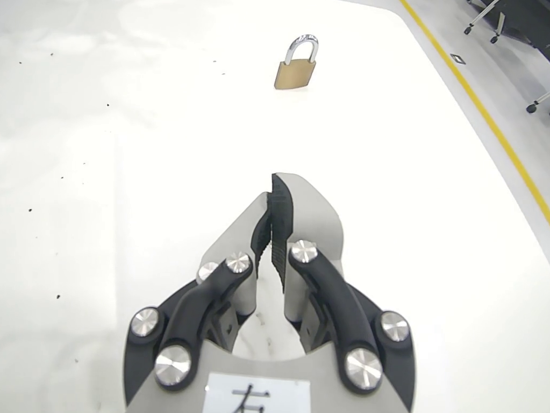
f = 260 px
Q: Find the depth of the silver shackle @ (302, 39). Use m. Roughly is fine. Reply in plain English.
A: 0.27 m or so.
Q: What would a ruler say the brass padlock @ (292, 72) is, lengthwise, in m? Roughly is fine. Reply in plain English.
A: It measures roughly 0.06 m.
